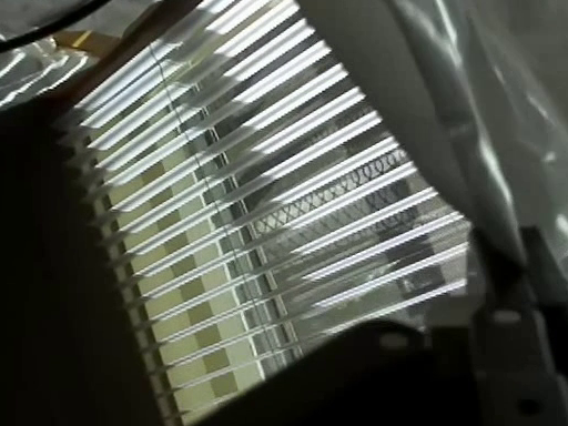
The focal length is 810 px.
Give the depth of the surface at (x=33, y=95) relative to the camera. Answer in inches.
Looks like 28.6 inches.
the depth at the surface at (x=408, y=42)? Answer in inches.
It's roughly 5.6 inches from the lens.
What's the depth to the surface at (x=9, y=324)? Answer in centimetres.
The depth is 92.1 centimetres.
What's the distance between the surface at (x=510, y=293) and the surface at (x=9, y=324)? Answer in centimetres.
Roughly 86.5 centimetres.
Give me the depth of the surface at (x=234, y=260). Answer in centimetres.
Around 69.6 centimetres.
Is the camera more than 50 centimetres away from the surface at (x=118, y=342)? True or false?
true
